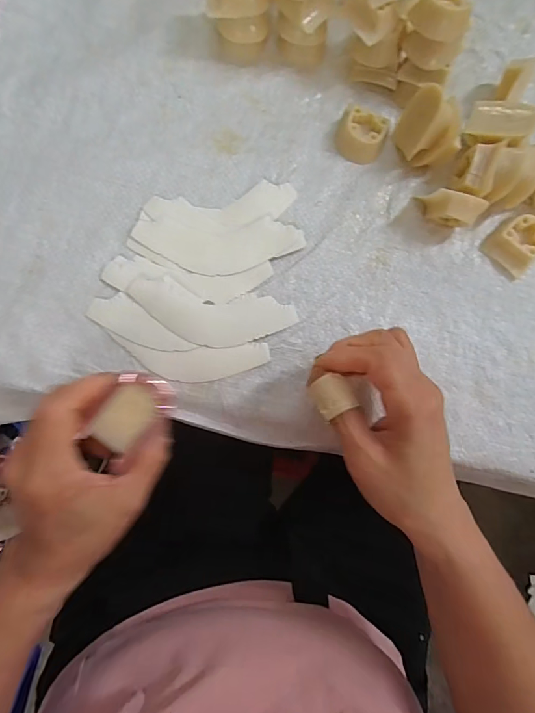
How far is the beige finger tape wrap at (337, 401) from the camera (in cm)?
23.8
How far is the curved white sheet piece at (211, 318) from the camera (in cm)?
29.3
